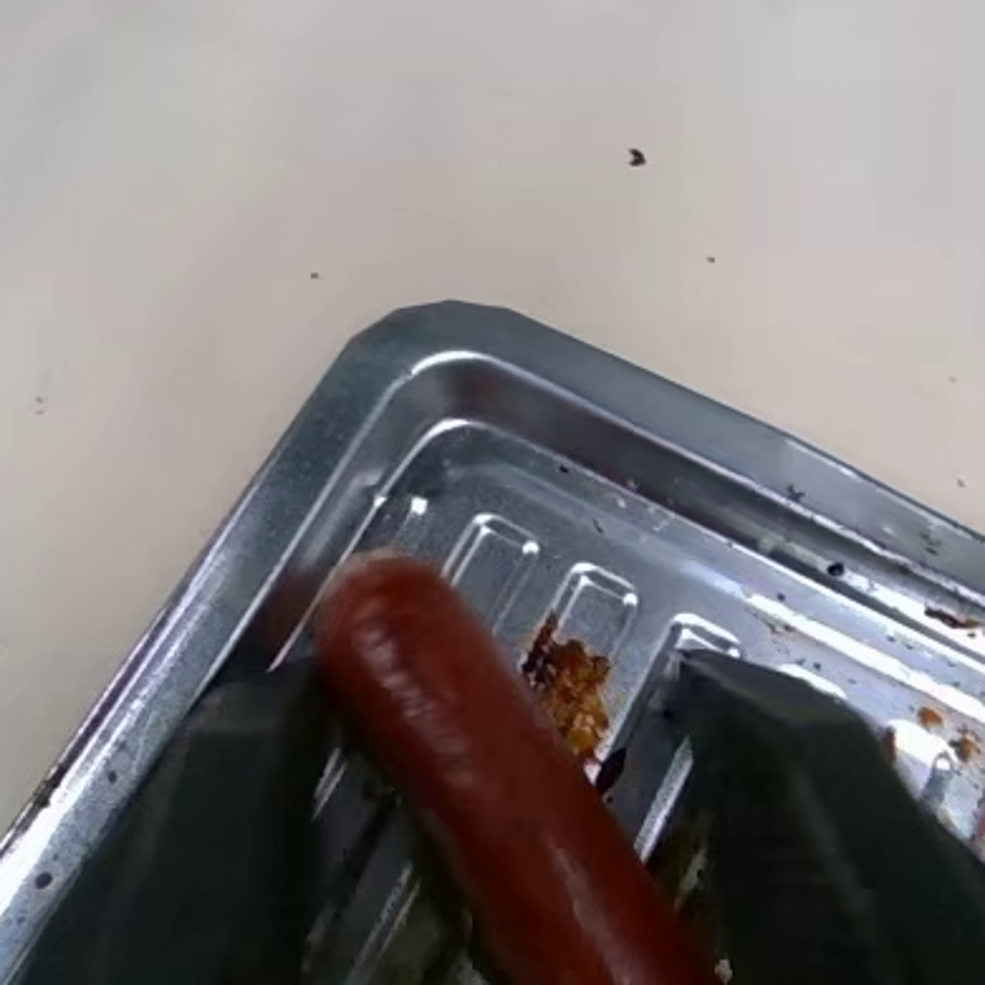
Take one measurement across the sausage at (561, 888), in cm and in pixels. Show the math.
Real size: about 1.5 cm
Endpoints: (483, 933), (633, 849)
Size in pixels = sqrt((633 - 483)^2 + (933 - 849)^2) = 172 px
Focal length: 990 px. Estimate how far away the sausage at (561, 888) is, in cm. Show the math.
Depth = focal length * real size / size in pixels = 990 * 1.5 / 172 = 8.6 cm
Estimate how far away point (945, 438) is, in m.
0.133
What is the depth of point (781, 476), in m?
0.111
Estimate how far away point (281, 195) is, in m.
0.136
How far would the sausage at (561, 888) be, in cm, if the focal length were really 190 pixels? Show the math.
Depth = focal length * real size / size in pixels = 190 * 1.5 / 172 = 1.7 cm
